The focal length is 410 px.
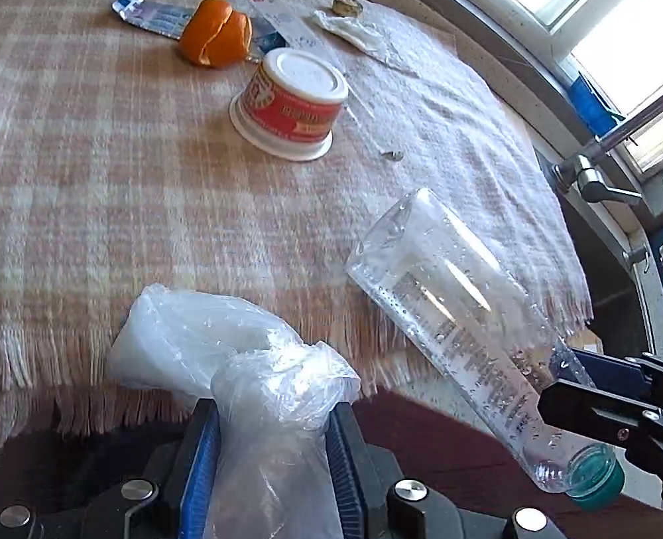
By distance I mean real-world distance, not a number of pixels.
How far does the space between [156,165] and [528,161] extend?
16.28 inches

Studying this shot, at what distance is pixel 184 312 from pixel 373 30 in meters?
0.388

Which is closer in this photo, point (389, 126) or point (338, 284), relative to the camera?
point (338, 284)

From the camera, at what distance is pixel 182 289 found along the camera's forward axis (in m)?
0.172

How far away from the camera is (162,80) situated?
22.9 cm

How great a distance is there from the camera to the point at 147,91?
21.7 centimetres

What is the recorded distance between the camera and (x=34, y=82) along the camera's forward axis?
7.04 inches

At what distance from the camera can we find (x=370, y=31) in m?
0.386

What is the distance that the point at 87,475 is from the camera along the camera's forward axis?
0.445ft

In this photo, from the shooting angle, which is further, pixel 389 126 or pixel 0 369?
pixel 389 126

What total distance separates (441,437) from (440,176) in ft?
0.624

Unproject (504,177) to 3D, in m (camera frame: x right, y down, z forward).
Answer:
(0.173, -0.093, 0.376)

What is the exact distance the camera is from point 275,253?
0.205 meters

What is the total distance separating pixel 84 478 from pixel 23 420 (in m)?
0.037

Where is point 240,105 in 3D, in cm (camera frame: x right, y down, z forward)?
(-5.4, -10.4, 23.8)

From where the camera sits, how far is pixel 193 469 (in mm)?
76

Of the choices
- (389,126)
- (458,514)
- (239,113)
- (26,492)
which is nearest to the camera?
(458,514)

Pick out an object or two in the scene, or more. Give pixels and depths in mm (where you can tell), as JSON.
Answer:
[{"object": "crumpled clear plastic bag", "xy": [261, 394]}, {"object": "tap", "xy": [593, 180], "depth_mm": 479}, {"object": "bottle", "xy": [460, 322], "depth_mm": 169}]
